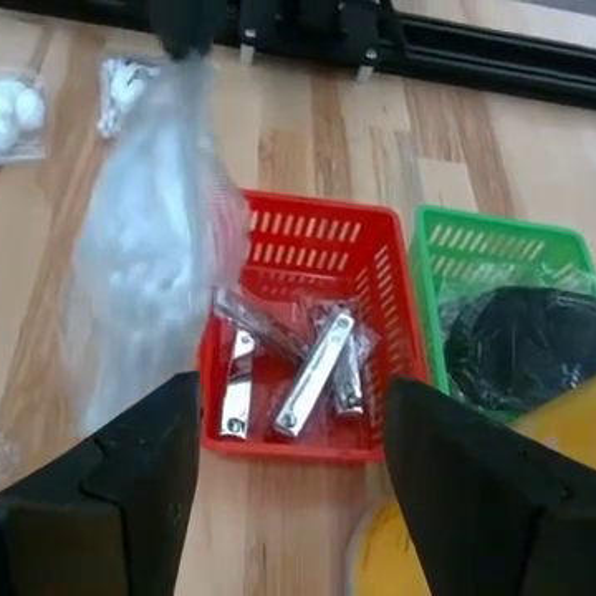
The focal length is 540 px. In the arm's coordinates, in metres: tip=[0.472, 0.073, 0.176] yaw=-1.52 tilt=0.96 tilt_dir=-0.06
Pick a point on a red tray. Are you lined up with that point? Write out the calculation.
Red tray: at (326, 254)
Where the gripper would land, going straight down: (203, 546)
Gap right in the picture ≈ 0.070 m
Gap up in the picture ≈ 0.171 m
Picture right, in the arm's axes = (cos(yaw), sin(yaw)) = (cos(-1.52), sin(-1.52)) = (0.051, -0.999)
Picture up, in the arm's axes = (-sin(yaw), cos(yaw)) = (0.999, 0.051)
Move = gap right × picture right + gap up × picture up = 0.070 × (0.051, -0.999) + 0.171 × (0.999, 0.051) = (0.174, -0.061) m
New position = tip + move = (0.472, 0.073) + (0.174, -0.061) = (0.646, 0.012) m
Distance to move = √(0.174² + (-0.061)²) = 0.184 m
Lined up (within 0.02 m)? 0.184 ≥ 0.02, so no
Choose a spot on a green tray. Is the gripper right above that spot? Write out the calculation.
Green tray: at (462, 239)
Where the gripper would land, going straight down: (203, 546)
Gap right in the picture ≈ 0.155 m
Gap up in the picture ≈ 0.178 m
Picture right, in the arm's axes = (cos(yaw), sin(yaw)) = (cos(-1.52), sin(-1.52)) = (0.051, -0.999)
Picture up, in the arm's axes = (-sin(yaw), cos(yaw)) = (0.999, 0.051)
Move = gap right × picture right + gap up × picture up = 0.155 × (0.051, -0.999) + 0.178 × (0.999, 0.051) = (0.186, -0.146) m
New position = tip + move = (0.472, 0.073) + (0.186, -0.146) = (0.658, -0.073) m
Distance to move = √(0.186² + (-0.146)²) = 0.236 m
Lined up (within 0.02 m)? 0.236 ≥ 0.02, so no
